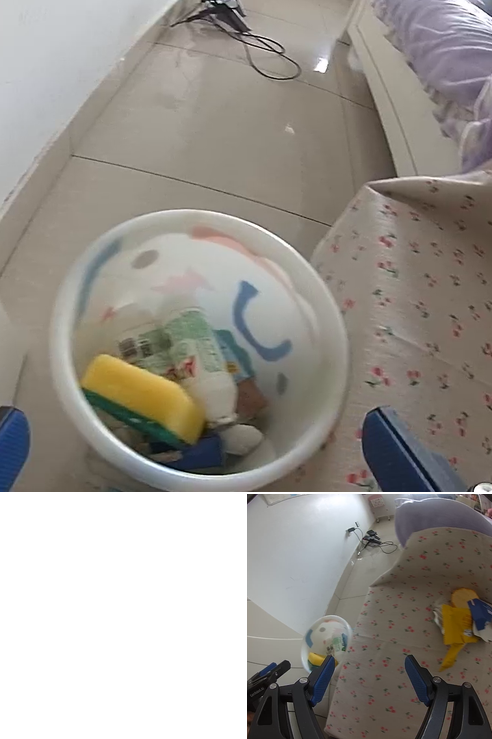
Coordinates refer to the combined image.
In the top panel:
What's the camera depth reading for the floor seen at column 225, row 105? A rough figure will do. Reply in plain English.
The floor seen at column 225, row 105 is at a depth of 95 cm.
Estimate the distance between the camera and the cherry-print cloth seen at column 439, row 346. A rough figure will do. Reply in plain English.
The camera depth at the cherry-print cloth seen at column 439, row 346 is 27 cm.
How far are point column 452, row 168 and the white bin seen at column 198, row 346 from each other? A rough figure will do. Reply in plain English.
From point column 452, row 168 to the white bin seen at column 198, row 346 it is 57 cm.
